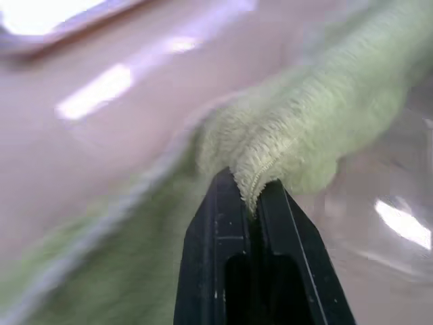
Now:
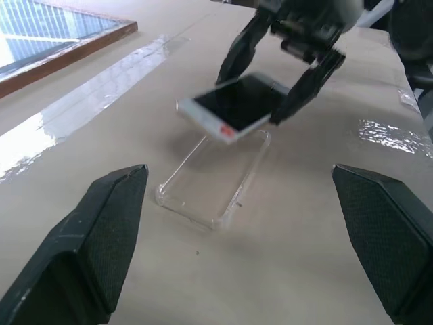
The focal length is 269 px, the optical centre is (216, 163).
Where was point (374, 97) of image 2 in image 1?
out of view
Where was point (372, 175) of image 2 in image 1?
on the gripper
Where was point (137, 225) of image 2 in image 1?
on the gripper
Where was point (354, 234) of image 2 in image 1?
on the gripper
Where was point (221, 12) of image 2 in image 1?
out of view
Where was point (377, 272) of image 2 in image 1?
on the gripper
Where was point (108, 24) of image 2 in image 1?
out of view
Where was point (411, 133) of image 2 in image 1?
out of view
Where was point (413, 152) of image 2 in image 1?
out of view
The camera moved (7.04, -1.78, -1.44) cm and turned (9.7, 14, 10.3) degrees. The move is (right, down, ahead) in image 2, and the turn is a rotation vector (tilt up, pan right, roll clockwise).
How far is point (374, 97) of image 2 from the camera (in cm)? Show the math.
Match in image 1: out of view, so can't triangulate
Estimated depth: about 34.2 cm
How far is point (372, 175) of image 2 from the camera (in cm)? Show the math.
Match in image 1: it moves with the camera, so can't triangulate
Estimated depth: about 8.2 cm
